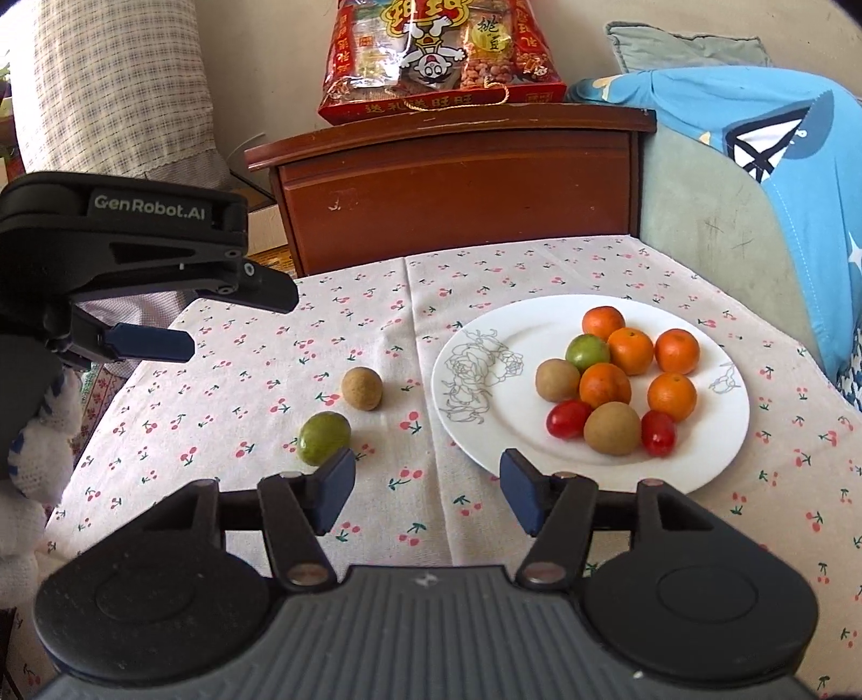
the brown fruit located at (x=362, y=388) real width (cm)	2.7
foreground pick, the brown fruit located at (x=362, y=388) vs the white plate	white plate
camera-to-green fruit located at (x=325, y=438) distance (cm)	21.4
